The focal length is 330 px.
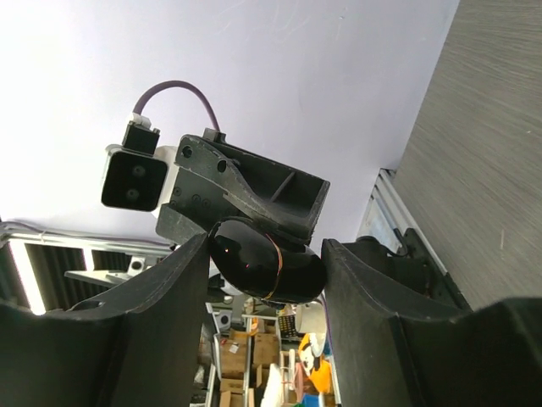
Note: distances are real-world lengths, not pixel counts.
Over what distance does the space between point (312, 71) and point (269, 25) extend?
116 mm

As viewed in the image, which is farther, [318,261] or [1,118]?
[1,118]

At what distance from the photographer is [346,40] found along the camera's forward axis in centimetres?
62.4

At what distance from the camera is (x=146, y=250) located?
33.84 inches

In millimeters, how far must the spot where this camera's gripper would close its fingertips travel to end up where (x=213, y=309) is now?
791

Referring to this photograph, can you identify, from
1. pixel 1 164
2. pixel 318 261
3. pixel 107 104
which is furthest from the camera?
pixel 1 164

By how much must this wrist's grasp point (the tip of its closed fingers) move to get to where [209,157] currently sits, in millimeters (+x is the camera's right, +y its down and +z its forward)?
(-35, -46, 52)

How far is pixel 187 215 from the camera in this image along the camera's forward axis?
217 millimetres

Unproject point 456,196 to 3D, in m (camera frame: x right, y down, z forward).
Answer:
(0.270, -0.010, 0.483)

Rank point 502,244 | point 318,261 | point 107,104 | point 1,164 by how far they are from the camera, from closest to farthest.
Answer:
point 318,261 < point 502,244 < point 107,104 < point 1,164

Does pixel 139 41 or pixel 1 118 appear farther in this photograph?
pixel 1 118

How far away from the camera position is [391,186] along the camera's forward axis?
707mm

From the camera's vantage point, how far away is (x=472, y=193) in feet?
1.465

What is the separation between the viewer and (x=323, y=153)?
29.48 inches

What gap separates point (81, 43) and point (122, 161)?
0.536m

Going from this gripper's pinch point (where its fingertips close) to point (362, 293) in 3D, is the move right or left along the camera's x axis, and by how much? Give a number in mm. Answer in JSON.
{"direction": "right", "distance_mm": 26}

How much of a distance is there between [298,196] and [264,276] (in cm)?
8.4

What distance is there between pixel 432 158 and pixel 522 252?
24.2 cm

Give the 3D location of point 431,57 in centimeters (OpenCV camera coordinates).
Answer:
(31.0, -28.4, 64.0)

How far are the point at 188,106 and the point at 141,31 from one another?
0.156m

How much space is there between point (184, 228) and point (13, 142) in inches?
28.80

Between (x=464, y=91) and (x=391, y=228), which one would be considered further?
(x=391, y=228)

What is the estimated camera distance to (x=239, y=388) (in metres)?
3.586

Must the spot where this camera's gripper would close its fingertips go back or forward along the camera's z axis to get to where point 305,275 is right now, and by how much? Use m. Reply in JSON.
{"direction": "back", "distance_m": 0.022}

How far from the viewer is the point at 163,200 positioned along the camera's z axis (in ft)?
0.814

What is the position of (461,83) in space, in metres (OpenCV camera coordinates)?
(0.288, -0.181, 0.498)

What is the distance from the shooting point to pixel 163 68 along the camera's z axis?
25.28 inches
